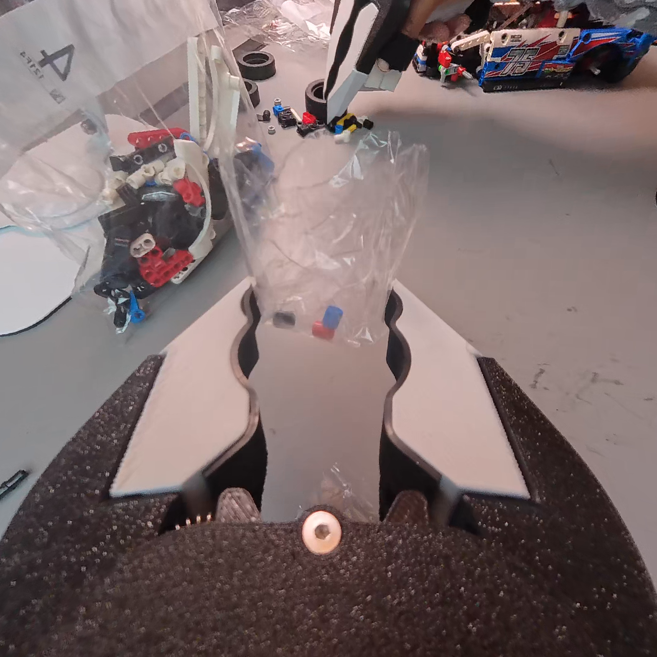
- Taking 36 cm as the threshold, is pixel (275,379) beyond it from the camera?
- No.
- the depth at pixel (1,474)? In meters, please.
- Roughly 0.173 m.
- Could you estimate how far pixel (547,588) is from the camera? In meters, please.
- Roughly 0.048 m.
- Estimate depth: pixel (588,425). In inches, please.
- Roughly 7.4 in.
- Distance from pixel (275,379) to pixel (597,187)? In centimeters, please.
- Roughly 32.0 cm.
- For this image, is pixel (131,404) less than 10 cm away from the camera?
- Yes.
